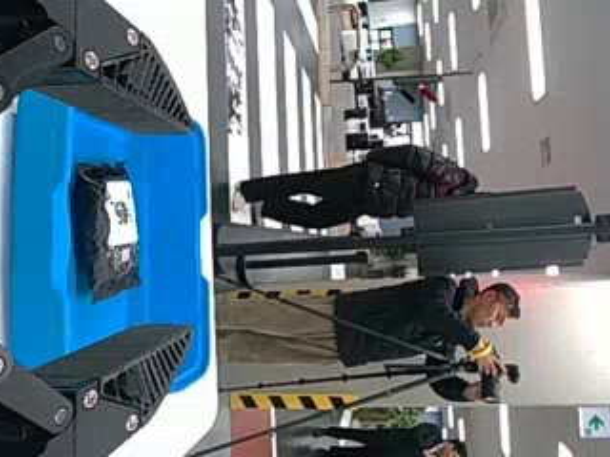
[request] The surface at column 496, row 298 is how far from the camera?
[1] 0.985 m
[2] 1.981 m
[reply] 2
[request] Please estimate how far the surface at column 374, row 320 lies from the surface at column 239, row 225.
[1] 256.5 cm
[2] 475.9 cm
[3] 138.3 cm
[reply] 3
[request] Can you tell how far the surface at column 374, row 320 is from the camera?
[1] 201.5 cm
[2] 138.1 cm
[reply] 1
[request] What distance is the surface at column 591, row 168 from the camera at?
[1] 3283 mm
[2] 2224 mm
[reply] 1
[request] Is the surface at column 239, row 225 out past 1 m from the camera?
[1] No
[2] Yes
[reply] 2
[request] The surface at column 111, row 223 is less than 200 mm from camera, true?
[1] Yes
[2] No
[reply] 2
